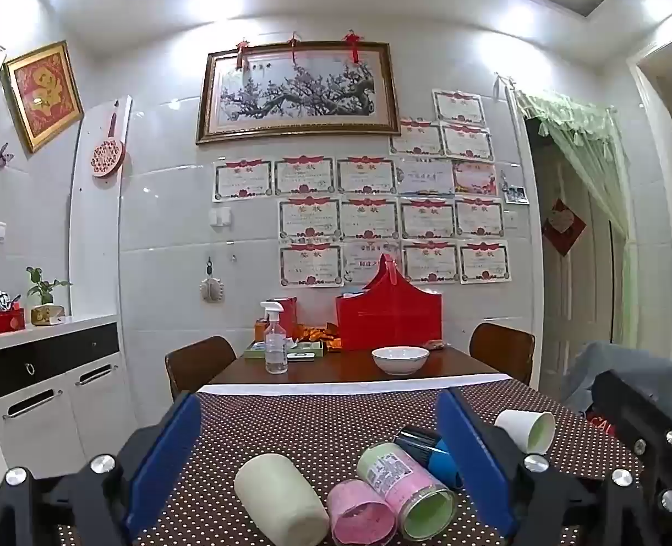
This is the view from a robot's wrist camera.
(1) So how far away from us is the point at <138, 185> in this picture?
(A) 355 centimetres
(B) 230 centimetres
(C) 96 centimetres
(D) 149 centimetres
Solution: (D) 149 centimetres
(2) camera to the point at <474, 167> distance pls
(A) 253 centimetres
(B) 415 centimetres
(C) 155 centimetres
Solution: (C) 155 centimetres
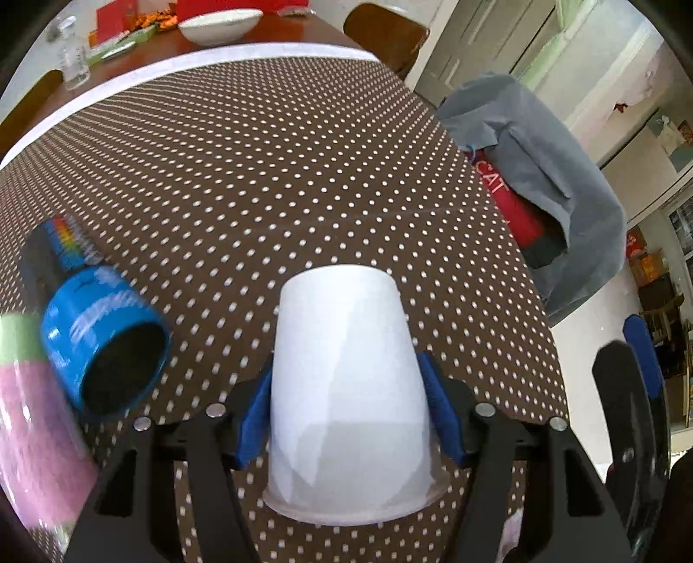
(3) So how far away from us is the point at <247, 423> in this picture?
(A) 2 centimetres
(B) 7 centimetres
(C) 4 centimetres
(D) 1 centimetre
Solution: (B) 7 centimetres
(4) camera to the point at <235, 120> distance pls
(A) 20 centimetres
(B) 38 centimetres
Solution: (A) 20 centimetres
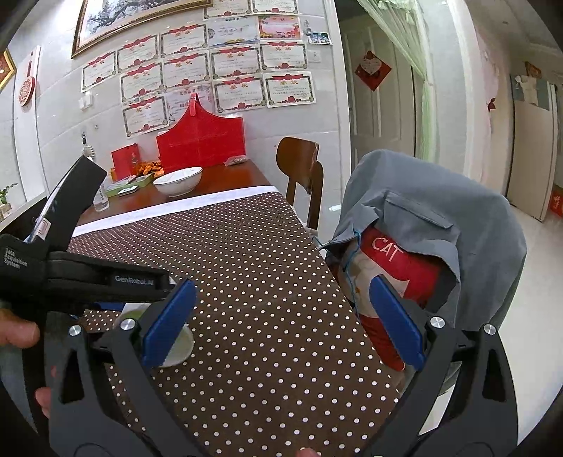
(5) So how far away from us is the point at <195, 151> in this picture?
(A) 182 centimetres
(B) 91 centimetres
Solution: (B) 91 centimetres
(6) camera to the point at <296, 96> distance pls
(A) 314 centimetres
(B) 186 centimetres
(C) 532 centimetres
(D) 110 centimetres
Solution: (D) 110 centimetres
